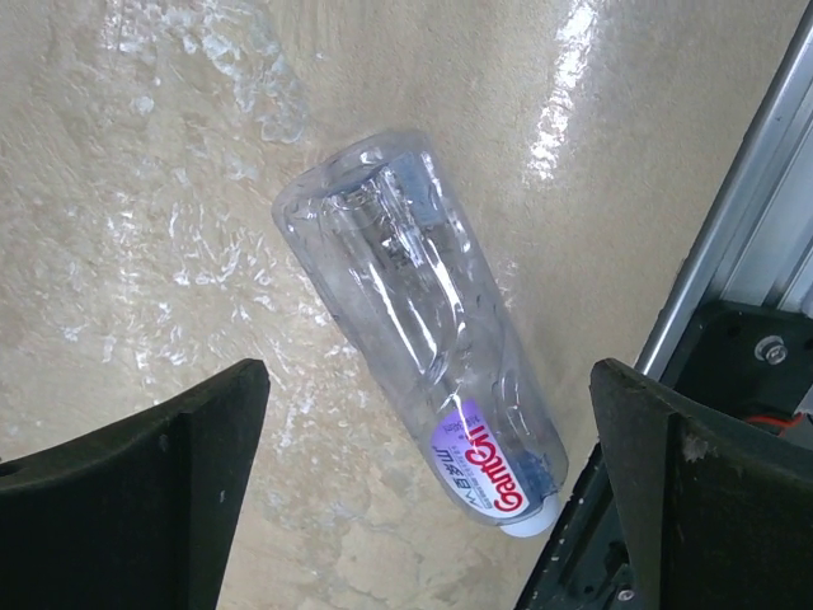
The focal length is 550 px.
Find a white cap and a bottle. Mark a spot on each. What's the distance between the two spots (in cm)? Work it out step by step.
White cap: at (537, 521), depth ≈ 22.7 cm
Bottle: at (466, 381), depth ≈ 19.6 cm
Difference across the image ≈ 7.0 cm
Depth difference = 22.7 − 19.6 = 3.1 cm
Total distance = √(difference across the image² + depth difference²) = √(7.0² + 3.1²) = 7.7 cm
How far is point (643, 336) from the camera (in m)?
0.250
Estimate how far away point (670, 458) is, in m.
0.102
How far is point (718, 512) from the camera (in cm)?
8.5
